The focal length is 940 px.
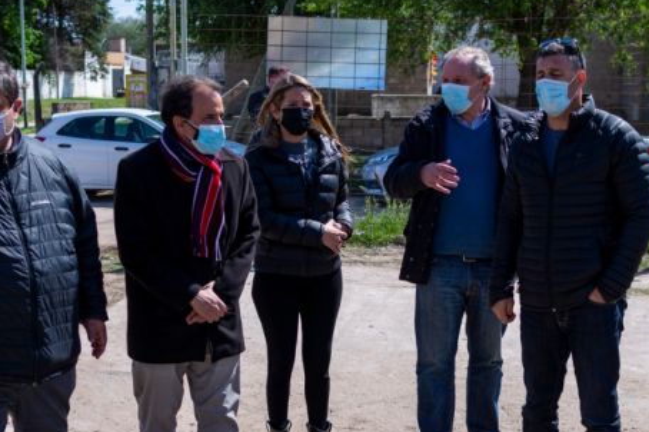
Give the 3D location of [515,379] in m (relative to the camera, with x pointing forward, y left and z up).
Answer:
(6.30, -1.29, -1.11)

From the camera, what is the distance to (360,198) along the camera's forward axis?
15825 millimetres

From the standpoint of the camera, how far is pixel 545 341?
4003 millimetres

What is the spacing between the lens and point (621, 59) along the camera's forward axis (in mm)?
17873

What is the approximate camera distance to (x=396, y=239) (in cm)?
1114

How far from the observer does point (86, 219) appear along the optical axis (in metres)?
3.77

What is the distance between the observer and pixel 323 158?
4.60m

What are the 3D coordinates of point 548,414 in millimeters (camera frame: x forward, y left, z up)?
(4089, -981, -869)

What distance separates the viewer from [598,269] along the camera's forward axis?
3837mm

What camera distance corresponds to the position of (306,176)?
4.52 meters

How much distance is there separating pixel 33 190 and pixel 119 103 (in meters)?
58.5

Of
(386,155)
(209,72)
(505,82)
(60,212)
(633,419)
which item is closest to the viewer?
(60,212)

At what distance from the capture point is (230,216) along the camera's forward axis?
13.0ft

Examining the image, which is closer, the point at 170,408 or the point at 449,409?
the point at 170,408

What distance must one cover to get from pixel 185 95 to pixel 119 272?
624 centimetres

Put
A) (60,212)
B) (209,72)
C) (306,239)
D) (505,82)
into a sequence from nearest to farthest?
(60,212) → (306,239) → (505,82) → (209,72)

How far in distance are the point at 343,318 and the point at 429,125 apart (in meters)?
3.47

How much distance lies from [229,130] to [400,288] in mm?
9076

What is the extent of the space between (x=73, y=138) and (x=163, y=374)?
12.5 m

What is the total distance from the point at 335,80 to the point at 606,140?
883cm

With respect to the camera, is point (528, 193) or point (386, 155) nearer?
point (528, 193)

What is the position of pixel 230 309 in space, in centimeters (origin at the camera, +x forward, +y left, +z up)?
(396, 40, -40)

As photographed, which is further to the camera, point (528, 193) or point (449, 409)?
point (449, 409)
